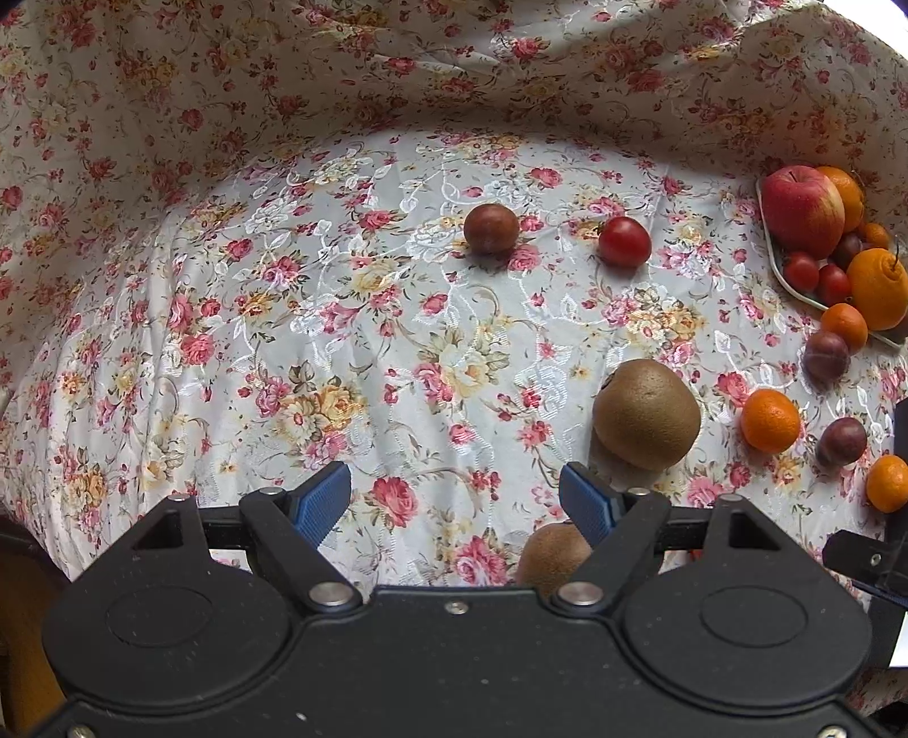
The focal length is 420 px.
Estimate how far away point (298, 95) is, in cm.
31.7
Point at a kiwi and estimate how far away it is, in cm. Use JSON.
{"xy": [647, 413], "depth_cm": 17.9}
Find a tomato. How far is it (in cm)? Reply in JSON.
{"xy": [625, 242], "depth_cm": 24.1}
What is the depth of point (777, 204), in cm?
23.2
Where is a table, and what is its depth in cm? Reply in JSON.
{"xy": [398, 74], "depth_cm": 28.9}
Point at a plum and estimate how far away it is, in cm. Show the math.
Position in the image: (491, 229)
Opposite edges: (463, 229), (520, 229)
Apparent size = 520 - 463 = 57 px
True size ≈ 3.5 cm
Distance from the camera = focal length × true size / apparent size = 420 × 3.5 / 57 = 25.8 cm
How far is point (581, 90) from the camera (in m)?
0.291
